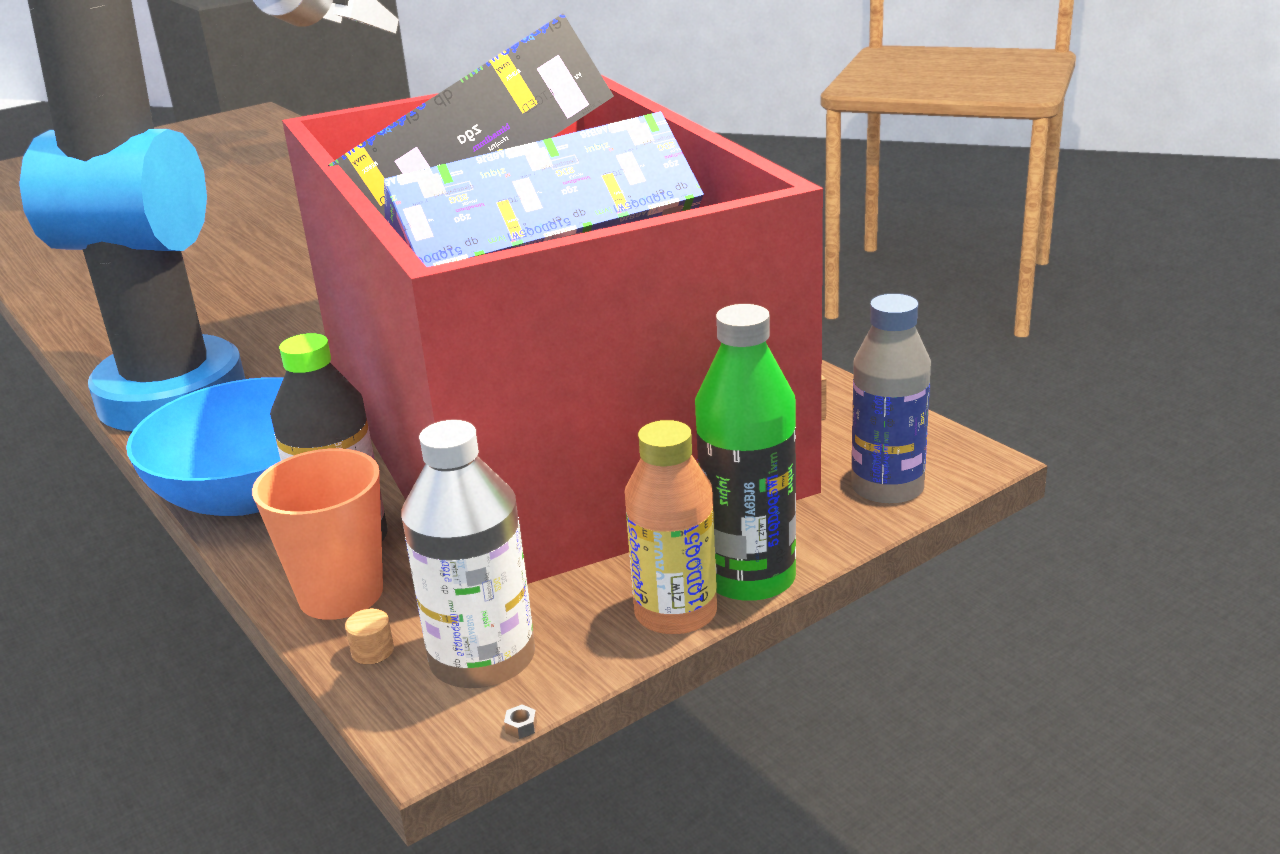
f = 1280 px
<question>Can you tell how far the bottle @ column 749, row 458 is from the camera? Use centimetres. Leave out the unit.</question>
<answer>74.0</answer>
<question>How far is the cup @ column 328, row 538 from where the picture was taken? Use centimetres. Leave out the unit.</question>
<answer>76.1</answer>
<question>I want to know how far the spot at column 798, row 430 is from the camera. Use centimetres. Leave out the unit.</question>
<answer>85.9</answer>
